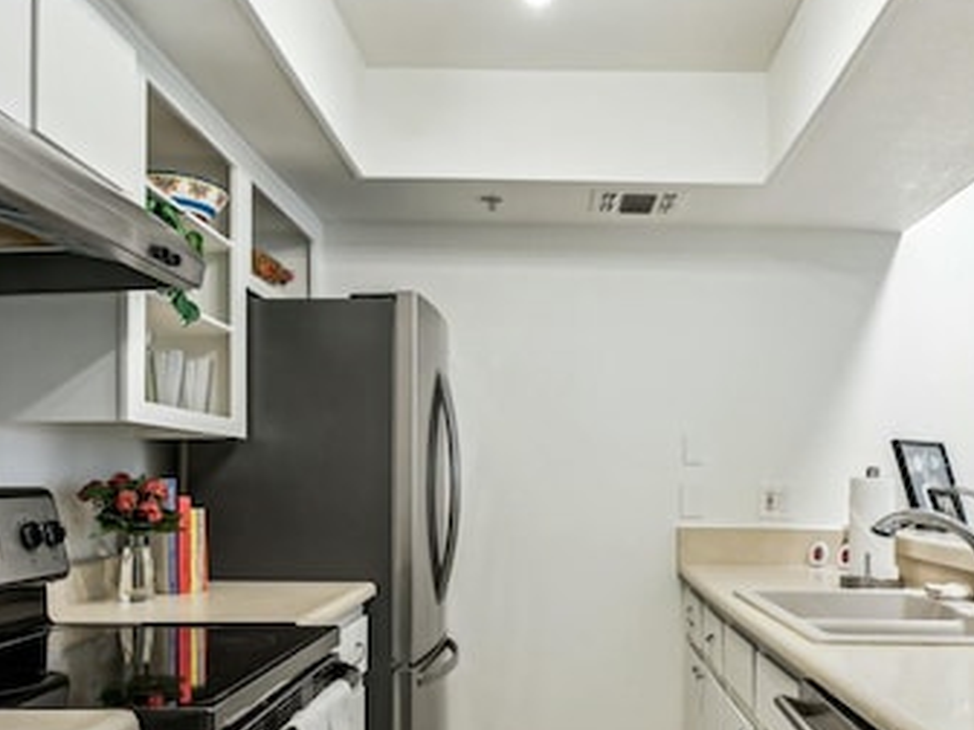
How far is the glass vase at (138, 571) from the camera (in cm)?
230.9
